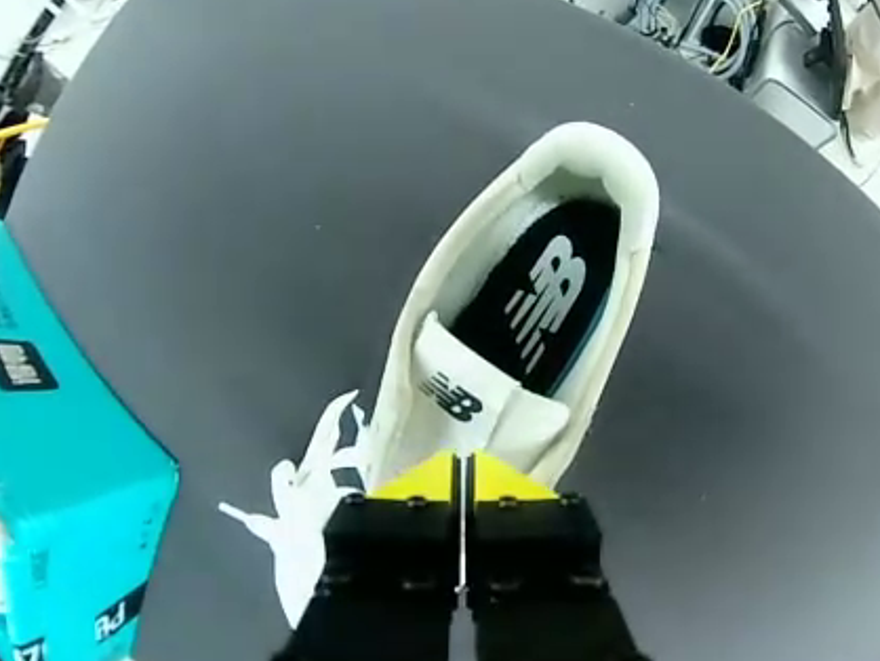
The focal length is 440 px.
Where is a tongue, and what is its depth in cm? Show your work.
Pixel: (474, 409)
Opposite edges: (418, 389), (558, 403)
Size in the image = sqrt((558 - 418)^2 + (403 - 389)^2) = 141 px
Actual size ≈ 4.6 cm
Distance = focal length * actual size / size in the image = 440 * 4.6 / 141 = 14.4 cm
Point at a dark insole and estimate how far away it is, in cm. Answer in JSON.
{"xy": [529, 316], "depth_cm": 19.0}
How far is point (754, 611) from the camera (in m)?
0.199
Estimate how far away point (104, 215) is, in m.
0.269
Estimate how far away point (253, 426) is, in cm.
24.0
